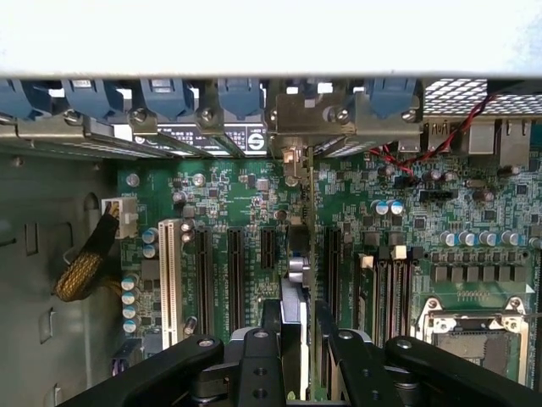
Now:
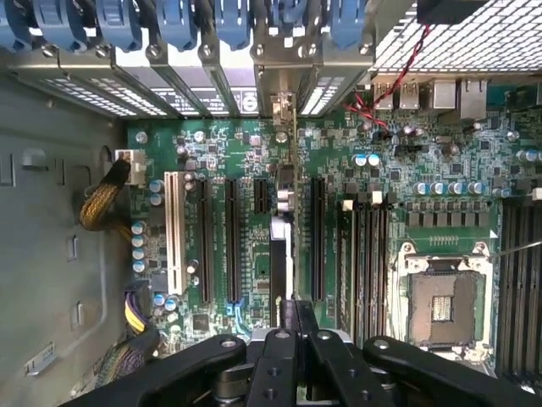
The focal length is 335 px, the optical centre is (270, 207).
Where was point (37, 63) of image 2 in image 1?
out of view
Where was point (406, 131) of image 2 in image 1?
[435, 176]
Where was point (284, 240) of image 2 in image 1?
[298, 325]
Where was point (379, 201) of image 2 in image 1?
[403, 256]
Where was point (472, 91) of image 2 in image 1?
[513, 135]
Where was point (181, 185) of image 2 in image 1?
[178, 236]
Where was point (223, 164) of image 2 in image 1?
[225, 210]
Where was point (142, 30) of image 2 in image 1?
[123, 92]
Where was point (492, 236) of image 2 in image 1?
[528, 290]
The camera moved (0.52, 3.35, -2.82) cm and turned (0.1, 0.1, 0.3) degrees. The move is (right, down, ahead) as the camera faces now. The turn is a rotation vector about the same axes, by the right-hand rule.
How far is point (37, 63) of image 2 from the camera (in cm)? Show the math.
Same point in image 1: out of view, so can't triangulate
Depth by eye ≈ 12.8 cm
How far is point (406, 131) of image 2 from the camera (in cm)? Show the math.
Same point in image 1: (435, 176)
Lens distortion: small
Corrected for the turn = (435, 176) rotated by (-0.1, -0.1, -0.3) degrees = (434, 176)
Parallax in y = 176 − 131 = 45 px
Pixels from centre = 176 − 207 = -31 px
Depth = (focal length × move down − pixels from centre × move ahead) ÷ parallax = (335 × 3.35 − (-31) × (-2.82)) ÷ 45 = (1122.25 − 87.42) ÷ 45 = 1034.83 ÷ 45 = 23.0 cm
